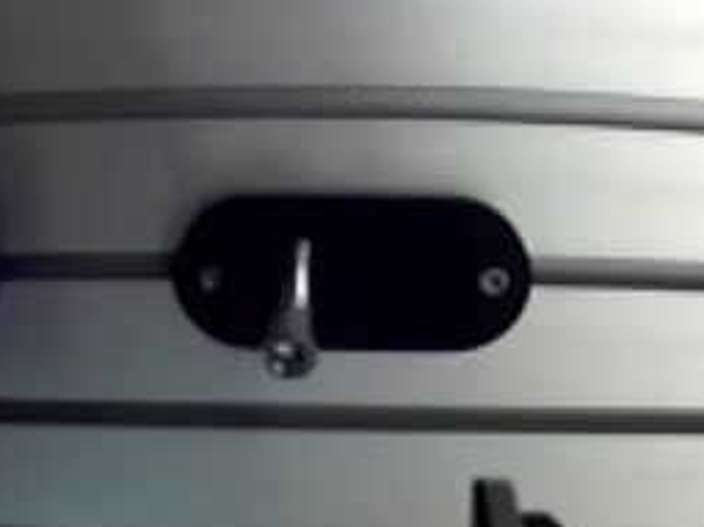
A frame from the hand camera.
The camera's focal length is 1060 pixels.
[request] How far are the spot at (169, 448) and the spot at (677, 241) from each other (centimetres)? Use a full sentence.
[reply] Taking depth into account, the spot at (169, 448) and the spot at (677, 241) are 17.4 cm apart.
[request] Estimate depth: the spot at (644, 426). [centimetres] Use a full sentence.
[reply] The camera sees the spot at (644, 426) at a depth of 33.6 cm.
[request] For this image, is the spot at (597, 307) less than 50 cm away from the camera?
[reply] yes
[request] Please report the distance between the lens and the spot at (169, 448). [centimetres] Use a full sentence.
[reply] Measured from the camera, the spot at (169, 448) is 33.8 cm away.
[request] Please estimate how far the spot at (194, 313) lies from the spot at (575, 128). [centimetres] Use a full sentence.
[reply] The segment joining the spot at (194, 313) and the spot at (575, 128) has a length of 12.4 cm.
